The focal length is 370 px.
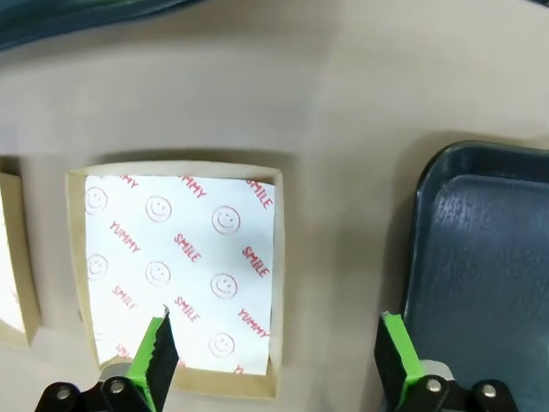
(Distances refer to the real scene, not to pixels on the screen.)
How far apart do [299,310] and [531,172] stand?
6.67 inches

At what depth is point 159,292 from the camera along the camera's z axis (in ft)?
0.775

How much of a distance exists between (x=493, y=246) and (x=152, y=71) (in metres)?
0.238

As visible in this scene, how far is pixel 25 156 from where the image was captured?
0.754 ft

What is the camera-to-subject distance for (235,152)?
21.5cm

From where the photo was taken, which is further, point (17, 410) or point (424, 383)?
point (17, 410)

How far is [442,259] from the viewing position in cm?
21.0

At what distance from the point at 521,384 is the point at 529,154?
18.2cm

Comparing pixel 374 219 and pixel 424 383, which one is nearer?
pixel 424 383

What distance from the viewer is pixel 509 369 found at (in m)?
0.219

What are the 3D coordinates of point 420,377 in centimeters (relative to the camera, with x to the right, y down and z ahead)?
(4.1, 4.7, 9.0)

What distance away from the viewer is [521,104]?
18.9 cm

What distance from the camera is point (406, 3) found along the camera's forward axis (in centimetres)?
18.6

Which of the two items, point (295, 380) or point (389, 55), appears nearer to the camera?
point (389, 55)

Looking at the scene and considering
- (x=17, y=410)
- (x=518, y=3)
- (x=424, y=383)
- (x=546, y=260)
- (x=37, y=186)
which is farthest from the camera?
(x=17, y=410)

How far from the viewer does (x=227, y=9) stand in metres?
0.198

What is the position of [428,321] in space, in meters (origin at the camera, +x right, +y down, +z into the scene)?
(0.100, 0.074, 0.218)

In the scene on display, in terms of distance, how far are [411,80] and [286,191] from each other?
0.321 ft

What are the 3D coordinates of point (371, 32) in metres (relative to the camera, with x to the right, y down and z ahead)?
(0.055, -0.100, 0.192)

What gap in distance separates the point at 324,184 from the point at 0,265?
0.264 m

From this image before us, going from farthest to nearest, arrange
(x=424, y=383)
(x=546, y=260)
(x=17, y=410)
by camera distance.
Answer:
(x=17, y=410) → (x=546, y=260) → (x=424, y=383)

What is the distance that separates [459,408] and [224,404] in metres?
0.213

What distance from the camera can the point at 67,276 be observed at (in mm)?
245
